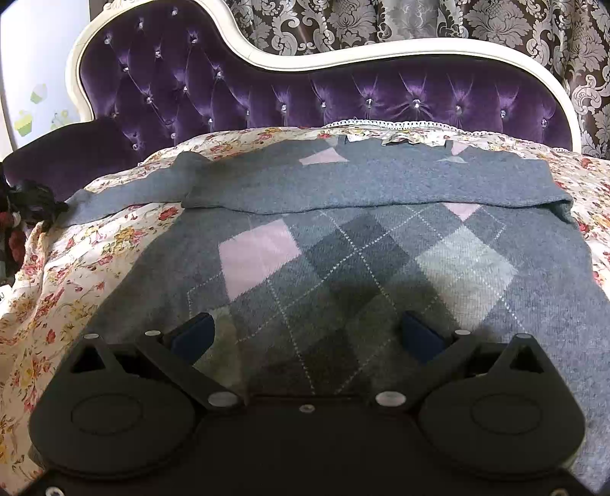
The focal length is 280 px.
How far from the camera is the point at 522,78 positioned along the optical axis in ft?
1.180

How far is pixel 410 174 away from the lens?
10.60 inches

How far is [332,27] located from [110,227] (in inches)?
23.82

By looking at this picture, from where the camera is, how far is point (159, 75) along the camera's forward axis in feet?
1.745

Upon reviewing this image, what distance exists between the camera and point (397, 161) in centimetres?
30.2

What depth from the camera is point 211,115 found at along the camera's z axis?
597 mm

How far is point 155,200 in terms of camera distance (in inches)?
12.39

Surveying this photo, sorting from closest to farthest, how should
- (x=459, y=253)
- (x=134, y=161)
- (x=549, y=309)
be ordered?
(x=549, y=309)
(x=459, y=253)
(x=134, y=161)

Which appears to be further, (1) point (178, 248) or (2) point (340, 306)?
(1) point (178, 248)

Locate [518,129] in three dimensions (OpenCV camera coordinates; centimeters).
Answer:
(41.5, -23.8, 40.9)

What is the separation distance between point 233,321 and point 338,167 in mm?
218

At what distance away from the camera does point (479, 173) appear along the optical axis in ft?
0.844

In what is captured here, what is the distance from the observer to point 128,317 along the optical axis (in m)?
0.156

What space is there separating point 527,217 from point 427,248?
10.8 cm

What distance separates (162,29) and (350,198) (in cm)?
68.9

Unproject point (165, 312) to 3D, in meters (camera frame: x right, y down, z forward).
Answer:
(-0.088, 0.038, 0.157)

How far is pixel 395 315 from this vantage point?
0.421ft

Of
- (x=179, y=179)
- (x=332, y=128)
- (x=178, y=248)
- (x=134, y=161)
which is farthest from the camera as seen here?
(x=134, y=161)

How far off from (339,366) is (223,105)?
64.6 cm

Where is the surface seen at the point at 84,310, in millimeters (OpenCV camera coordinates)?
(-184, 50, 177)

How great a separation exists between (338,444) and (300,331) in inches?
3.51

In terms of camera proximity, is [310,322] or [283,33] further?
[283,33]

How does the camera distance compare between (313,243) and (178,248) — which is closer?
(313,243)
